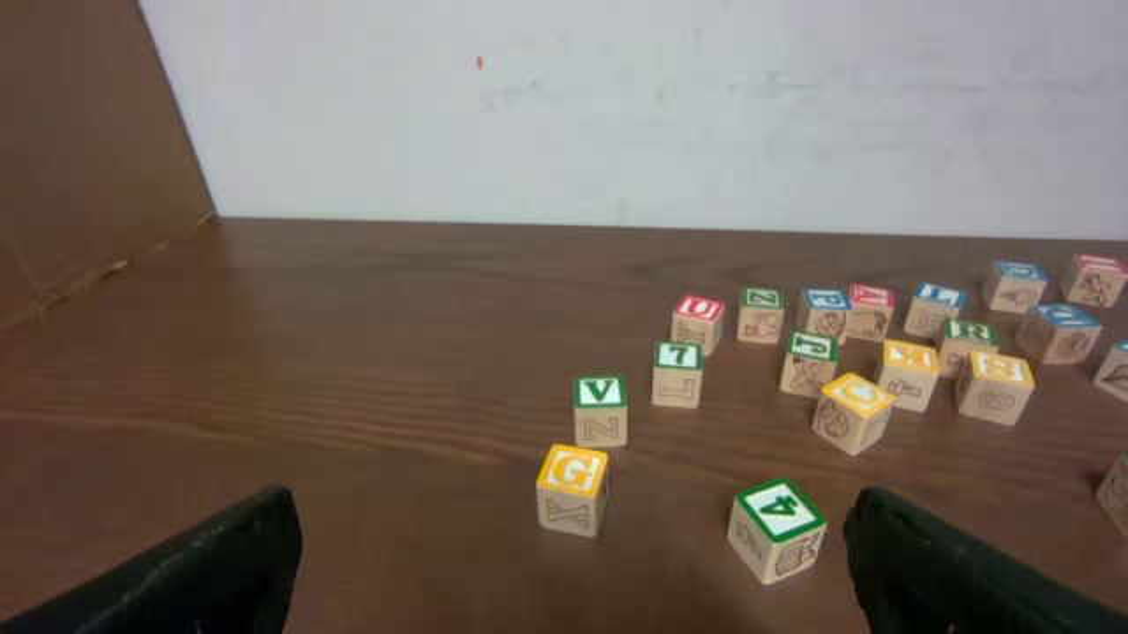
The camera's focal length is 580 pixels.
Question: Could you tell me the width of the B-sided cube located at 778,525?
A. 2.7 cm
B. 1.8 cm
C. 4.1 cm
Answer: C

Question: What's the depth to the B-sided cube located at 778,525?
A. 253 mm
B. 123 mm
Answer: A

